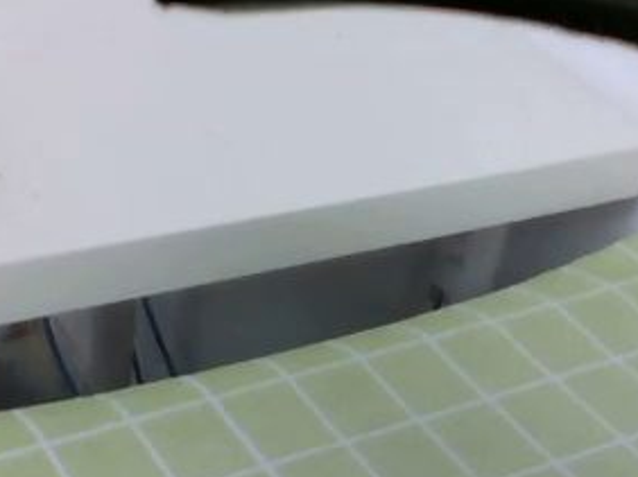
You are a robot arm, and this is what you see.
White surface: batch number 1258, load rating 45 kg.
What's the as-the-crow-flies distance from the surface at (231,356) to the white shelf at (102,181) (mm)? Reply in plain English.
The distance of the surface at (231,356) from the white shelf at (102,181) is about 122 mm.
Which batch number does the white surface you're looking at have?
Batch number 1258.
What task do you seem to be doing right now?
No clear task is visible; I seem to be just looking over the edge of a white surface.
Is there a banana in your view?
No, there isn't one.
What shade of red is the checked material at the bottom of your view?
It's light green, not red.
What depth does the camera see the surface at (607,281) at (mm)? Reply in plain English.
The surface at (607,281) lies at roughly 721 mm from the camera.
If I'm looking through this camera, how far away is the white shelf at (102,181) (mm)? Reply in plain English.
From the viewpoint of this photo, the white shelf at (102,181) is 652 mm away.
